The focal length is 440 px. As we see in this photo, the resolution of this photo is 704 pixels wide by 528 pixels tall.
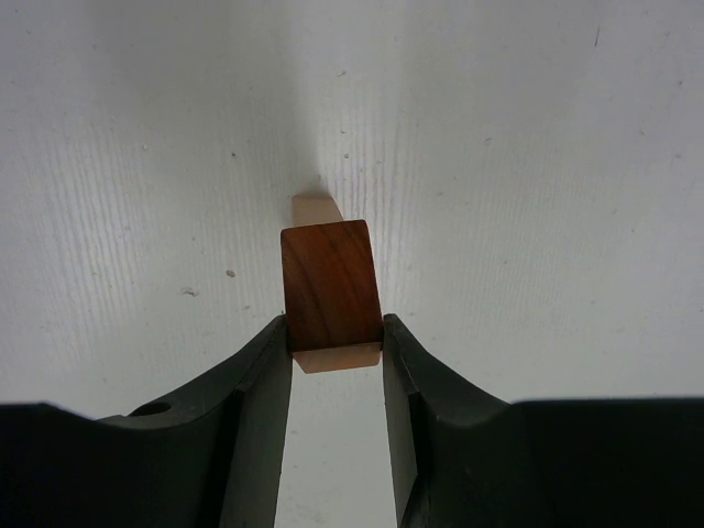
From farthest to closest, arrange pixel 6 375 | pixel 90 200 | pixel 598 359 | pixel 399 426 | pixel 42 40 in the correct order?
pixel 598 359, pixel 6 375, pixel 90 200, pixel 42 40, pixel 399 426

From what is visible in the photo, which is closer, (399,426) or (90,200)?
(399,426)

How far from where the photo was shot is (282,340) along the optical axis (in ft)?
0.402

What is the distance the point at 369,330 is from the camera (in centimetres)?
14.1

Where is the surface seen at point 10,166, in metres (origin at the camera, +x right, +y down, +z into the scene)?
(-0.180, -0.053, 0.225)

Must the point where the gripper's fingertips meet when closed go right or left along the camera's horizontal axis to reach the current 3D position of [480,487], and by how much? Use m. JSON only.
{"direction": "right", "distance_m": 0.019}

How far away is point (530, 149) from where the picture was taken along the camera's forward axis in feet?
0.861

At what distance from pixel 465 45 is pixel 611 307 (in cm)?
21.2

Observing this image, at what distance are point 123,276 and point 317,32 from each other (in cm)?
17.6

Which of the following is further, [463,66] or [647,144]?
[647,144]

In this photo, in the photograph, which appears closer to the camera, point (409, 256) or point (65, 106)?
point (65, 106)

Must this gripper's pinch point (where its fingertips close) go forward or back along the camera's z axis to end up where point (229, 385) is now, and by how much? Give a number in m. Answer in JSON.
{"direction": "back", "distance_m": 0.063}

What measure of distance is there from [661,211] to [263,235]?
265mm

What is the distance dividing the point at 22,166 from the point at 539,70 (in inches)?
11.30

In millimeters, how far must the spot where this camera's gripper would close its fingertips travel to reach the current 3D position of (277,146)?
131

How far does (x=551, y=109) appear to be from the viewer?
25.5cm

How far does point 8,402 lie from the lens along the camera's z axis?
274 millimetres

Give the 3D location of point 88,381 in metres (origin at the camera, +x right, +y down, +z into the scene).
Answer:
(-0.171, 0.073, 0.276)

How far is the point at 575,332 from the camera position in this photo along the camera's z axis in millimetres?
318

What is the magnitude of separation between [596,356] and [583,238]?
101 mm

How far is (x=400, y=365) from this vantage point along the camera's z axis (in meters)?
0.098

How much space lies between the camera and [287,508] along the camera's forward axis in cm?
34.1

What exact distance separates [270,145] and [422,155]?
0.289 ft

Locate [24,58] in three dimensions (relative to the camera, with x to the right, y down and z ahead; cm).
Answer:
(-16.0, -10.1, 20.9)

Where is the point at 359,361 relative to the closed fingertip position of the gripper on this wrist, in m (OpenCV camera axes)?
(0.007, 0.014, 0.003)

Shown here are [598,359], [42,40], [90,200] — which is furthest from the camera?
[598,359]

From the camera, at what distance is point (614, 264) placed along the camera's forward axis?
301mm
